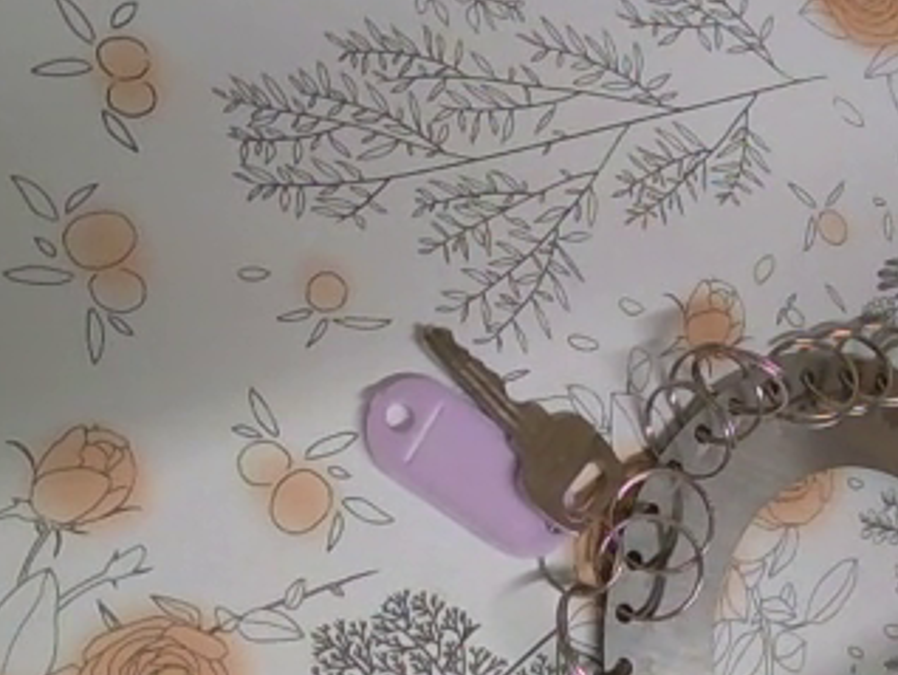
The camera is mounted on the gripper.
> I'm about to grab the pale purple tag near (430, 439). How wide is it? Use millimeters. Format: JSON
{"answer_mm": 21}
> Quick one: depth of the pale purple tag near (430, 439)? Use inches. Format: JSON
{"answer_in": 8.8}
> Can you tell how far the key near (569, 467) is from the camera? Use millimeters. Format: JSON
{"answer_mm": 236}
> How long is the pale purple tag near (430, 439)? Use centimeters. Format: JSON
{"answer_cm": 4.2}
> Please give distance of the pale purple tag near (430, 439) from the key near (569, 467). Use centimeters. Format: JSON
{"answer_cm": 3.1}
